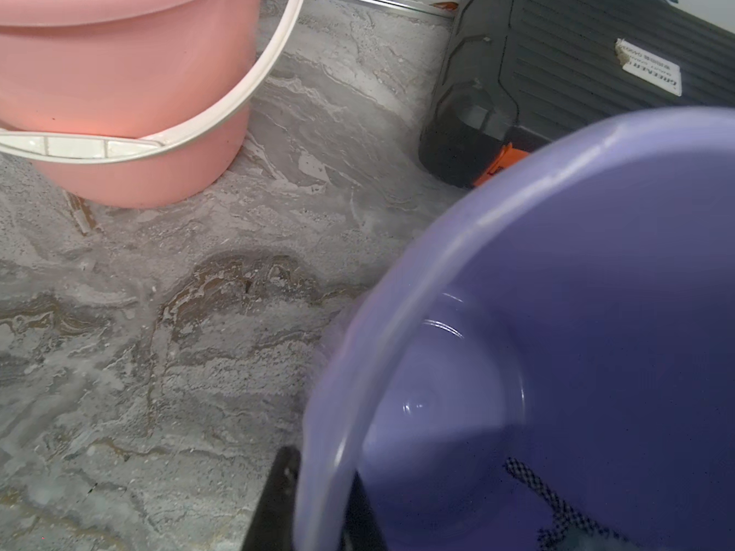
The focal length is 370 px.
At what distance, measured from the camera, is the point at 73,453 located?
19.8 cm

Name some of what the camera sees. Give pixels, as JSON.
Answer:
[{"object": "purple plastic bucket", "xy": [595, 292]}]

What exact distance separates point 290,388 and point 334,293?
0.073 metres

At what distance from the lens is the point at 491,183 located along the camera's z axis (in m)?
0.065

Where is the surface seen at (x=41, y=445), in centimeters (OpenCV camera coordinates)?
(-19.2, 9.4, 19.5)

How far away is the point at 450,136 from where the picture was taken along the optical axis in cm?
30.0

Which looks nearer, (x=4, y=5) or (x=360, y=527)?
(x=360, y=527)

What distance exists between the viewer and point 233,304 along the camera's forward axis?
255 mm

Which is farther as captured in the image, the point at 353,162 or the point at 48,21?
the point at 353,162

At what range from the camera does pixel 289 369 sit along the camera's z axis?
252 millimetres

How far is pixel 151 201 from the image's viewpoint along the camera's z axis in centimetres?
23.3

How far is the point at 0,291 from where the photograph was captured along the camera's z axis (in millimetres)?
214

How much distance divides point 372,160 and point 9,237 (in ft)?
0.930

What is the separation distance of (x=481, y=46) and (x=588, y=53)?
0.099m

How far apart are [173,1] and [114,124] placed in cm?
7.0

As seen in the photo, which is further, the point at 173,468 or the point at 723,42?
the point at 723,42

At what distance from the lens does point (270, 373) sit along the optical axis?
247mm

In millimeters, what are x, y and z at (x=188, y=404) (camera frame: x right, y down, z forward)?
(-116, 77, 225)
